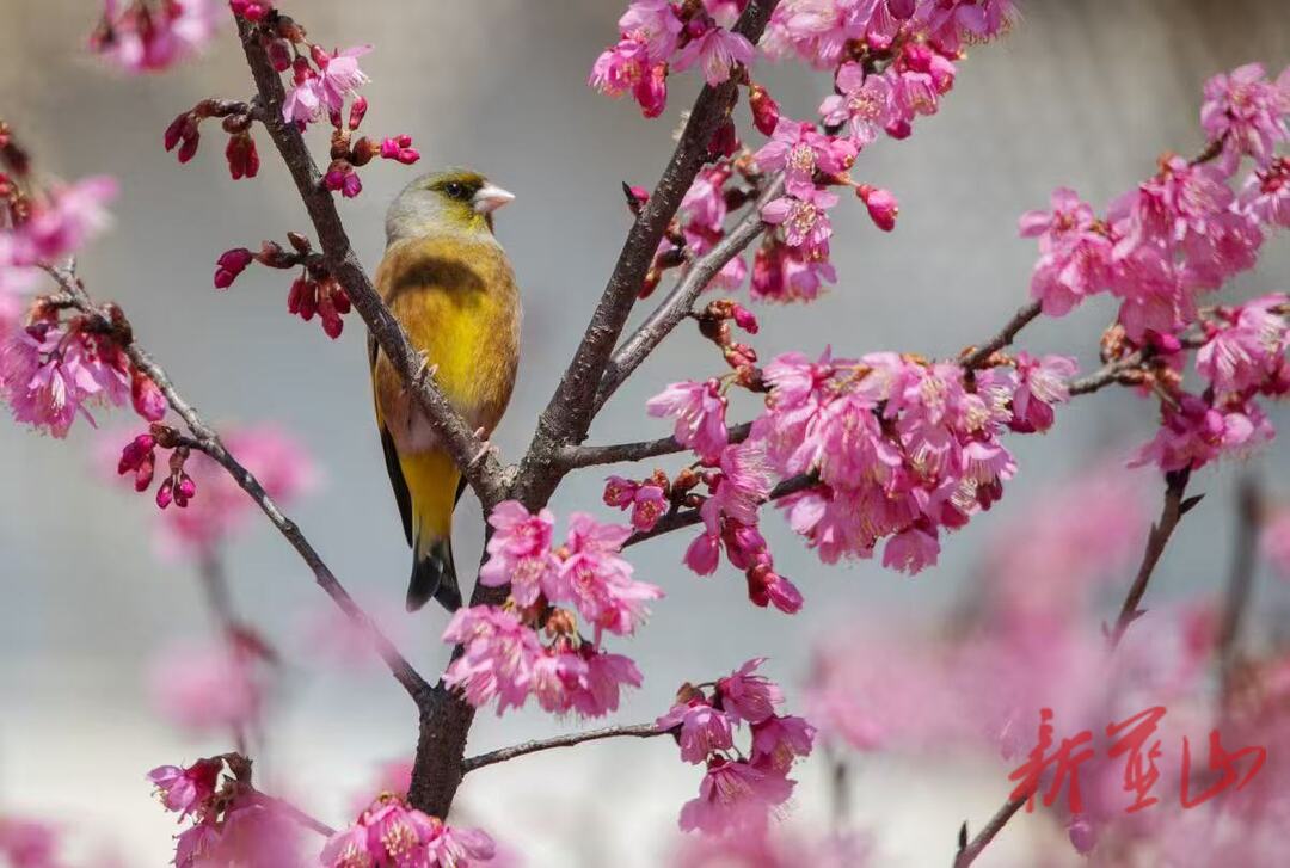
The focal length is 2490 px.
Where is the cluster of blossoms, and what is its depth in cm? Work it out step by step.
Position in the image: (534, 609)
Endpoints: (501, 712), (589, 516)
Apparent size = sqrt((589 - 501)^2 + (712 - 516)^2) = 215 px
Actual size ≈ 6.6 cm
Distance from the camera = focal length * actual size / apparent size = 2490 * 6.6 / 215 = 76.4 cm
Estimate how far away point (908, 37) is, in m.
0.848
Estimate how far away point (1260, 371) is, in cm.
82.5
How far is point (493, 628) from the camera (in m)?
0.765
